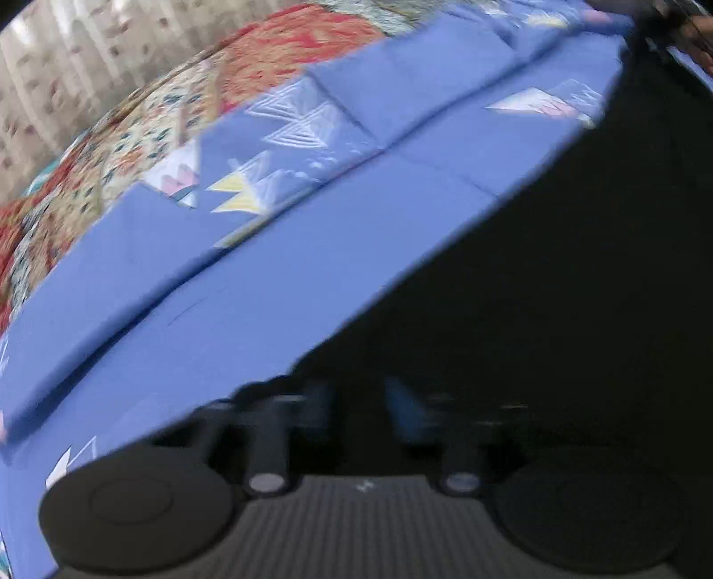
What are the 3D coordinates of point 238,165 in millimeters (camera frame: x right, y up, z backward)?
(-127, 141, -296)

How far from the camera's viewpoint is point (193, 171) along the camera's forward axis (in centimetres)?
29.8

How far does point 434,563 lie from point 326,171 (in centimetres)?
29.1

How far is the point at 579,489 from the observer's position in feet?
0.167

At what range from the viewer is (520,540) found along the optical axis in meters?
0.042

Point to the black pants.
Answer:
(557, 290)

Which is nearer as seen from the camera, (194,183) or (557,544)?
(557,544)

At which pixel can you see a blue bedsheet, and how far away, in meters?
(268, 290), 0.218 meters

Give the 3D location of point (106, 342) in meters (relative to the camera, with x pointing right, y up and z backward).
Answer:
(-0.259, -0.036, -0.257)

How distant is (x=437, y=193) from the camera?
218 millimetres

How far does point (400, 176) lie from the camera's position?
0.241 m

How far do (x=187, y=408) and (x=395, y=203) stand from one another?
0.645 feet

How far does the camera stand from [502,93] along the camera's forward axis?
26.8 cm

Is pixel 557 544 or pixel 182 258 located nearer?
pixel 557 544

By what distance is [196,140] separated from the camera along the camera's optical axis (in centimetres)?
29.9

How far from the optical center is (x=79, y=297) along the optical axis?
0.266 m

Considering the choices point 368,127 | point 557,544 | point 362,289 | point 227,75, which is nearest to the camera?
point 557,544

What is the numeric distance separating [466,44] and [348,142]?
0.719 feet

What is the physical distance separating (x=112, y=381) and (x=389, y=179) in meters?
0.292
